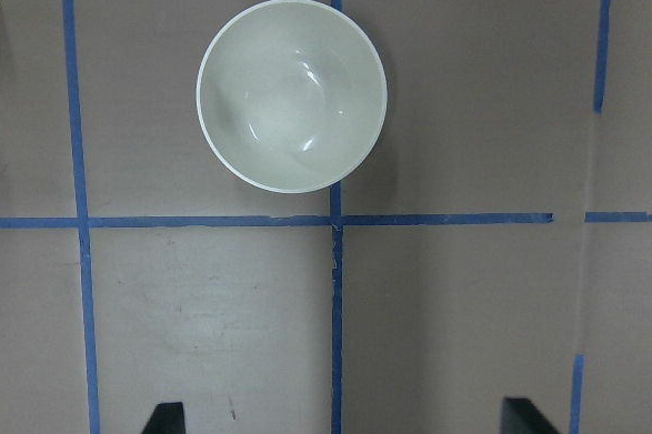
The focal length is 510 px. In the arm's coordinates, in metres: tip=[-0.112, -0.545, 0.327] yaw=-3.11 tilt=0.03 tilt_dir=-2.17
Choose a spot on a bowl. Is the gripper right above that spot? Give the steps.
Bowl: pixel (292, 96)
Going straight down, the gripper lands at: (308, 255)
Gap right in the picture ≈ -0.011 m
Gap up in the picture ≈ 0.149 m
Picture right, in the arm's axes = (cos(yaw), sin(yaw)) = (cos(-3.11), sin(-3.11)) = (-1.000, -0.032)
Picture up, in the arm's axes = (-sin(yaw), cos(yaw)) = (0.032, -1.000)
Move = gap right · picture right + gap up · picture up = -0.011 · (-1.000, -0.032) + 0.149 · (0.032, -1.000) = (0.016, -0.149) m
Target = tip + move = (-0.112, -0.545) + (0.016, -0.149) = (-0.096, -0.694) m
Length of the move = √(0.016² + (-0.149)²) = 0.150 m
Lined up (within 0.02 m)? 0.150 ≥ 0.02, so no
